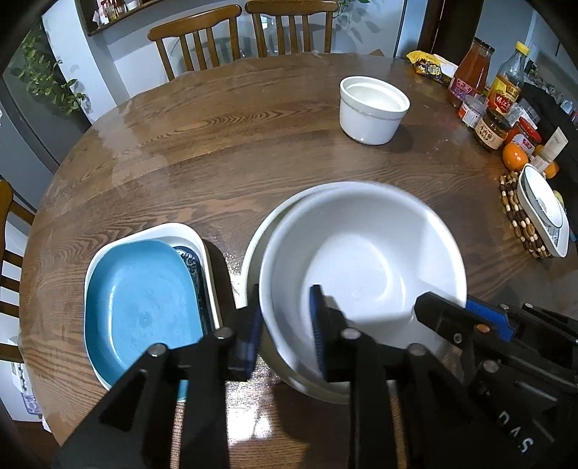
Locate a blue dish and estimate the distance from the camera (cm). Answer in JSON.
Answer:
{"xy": [145, 299], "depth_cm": 15.5}

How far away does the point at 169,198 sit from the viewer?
0.215 metres

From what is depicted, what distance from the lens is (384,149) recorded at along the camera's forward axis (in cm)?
24.2

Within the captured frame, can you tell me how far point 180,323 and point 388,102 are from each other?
32.5 centimetres

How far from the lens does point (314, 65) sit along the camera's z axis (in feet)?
1.173

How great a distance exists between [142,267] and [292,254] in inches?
5.51

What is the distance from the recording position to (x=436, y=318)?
8.7 centimetres

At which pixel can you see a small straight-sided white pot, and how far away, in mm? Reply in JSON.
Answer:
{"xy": [372, 108], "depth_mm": 187}

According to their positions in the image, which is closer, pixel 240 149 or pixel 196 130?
pixel 240 149

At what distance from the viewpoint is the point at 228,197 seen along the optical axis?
0.212 meters

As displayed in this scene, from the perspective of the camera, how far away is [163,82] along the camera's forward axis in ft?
2.981

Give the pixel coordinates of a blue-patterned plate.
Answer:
(188,260)

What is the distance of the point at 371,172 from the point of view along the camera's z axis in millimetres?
225

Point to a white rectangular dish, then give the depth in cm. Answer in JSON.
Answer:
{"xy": [186, 235], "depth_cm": 16.9}

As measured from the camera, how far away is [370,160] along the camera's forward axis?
9.16 inches

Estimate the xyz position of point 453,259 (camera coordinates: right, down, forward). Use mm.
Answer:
(94, 14, 102)

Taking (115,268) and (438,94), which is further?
(438,94)

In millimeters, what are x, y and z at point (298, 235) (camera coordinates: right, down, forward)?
(4, 0, 119)

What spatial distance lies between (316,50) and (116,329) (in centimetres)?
144.1

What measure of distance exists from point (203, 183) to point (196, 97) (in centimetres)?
22.3

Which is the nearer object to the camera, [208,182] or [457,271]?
[457,271]
